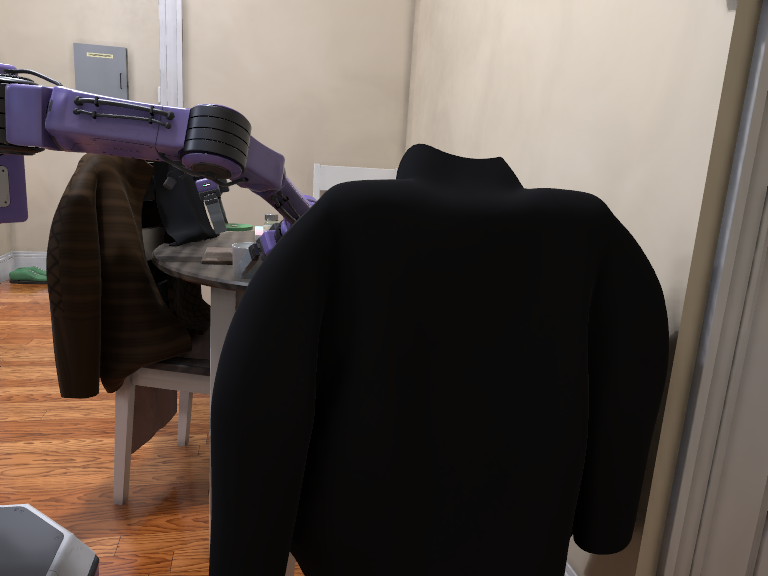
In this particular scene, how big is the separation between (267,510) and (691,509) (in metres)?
0.78

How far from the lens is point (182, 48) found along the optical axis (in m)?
2.50

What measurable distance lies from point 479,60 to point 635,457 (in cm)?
136.7

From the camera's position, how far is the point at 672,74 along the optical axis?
1.03m

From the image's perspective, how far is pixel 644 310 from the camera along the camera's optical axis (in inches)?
36.94

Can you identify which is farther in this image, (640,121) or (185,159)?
(640,121)

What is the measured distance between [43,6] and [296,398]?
4475mm

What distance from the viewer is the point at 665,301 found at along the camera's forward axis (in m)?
1.04

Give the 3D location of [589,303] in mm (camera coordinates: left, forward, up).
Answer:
(-312, 905, -24)

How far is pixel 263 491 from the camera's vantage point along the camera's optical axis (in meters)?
0.79

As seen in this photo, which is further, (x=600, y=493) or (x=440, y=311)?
(x=600, y=493)

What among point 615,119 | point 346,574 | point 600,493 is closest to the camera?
point 346,574

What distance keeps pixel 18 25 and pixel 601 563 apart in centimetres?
472.3

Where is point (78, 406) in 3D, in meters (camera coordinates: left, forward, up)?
(1.208, 2.358, -0.469)

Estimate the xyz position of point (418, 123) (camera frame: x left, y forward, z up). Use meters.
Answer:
(-0.150, 2.597, 0.717)

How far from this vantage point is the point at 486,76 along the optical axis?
1.85 m

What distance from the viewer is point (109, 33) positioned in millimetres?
4194

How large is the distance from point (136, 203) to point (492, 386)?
1.20 m

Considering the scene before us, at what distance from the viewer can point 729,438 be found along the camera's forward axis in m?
1.09

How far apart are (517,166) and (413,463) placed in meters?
0.99

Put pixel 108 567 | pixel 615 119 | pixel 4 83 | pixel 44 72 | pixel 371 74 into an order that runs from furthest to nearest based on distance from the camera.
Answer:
pixel 44 72, pixel 371 74, pixel 108 567, pixel 615 119, pixel 4 83

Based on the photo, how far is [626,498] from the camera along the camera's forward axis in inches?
39.88

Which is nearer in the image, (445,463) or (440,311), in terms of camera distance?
(440,311)
